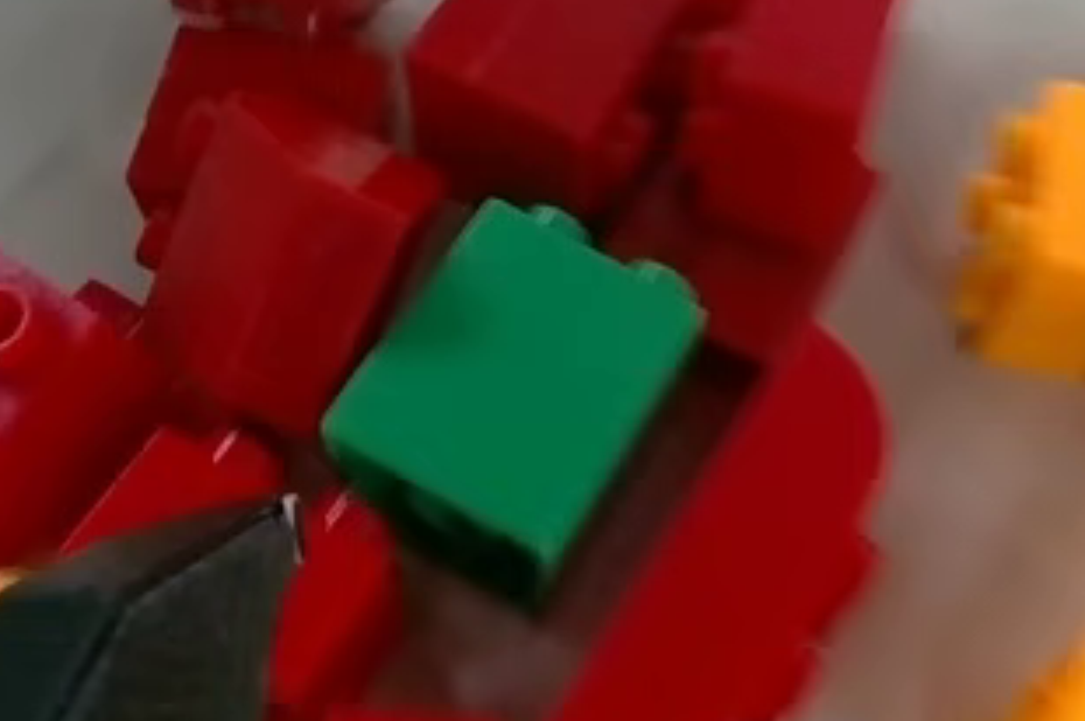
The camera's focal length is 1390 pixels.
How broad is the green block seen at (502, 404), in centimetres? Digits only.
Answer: 3.0
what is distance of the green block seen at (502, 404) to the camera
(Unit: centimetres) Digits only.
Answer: 15.0
